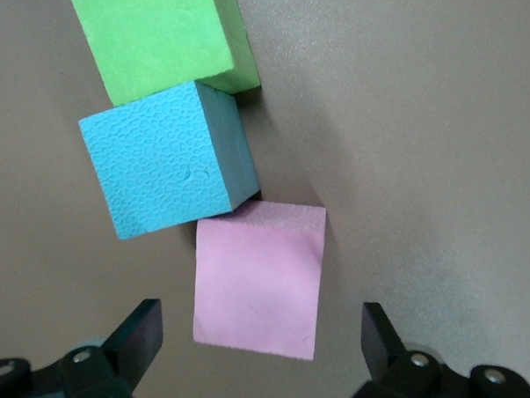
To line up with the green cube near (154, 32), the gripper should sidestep left.
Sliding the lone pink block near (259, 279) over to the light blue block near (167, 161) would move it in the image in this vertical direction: up.
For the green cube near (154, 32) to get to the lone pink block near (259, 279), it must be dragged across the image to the right.
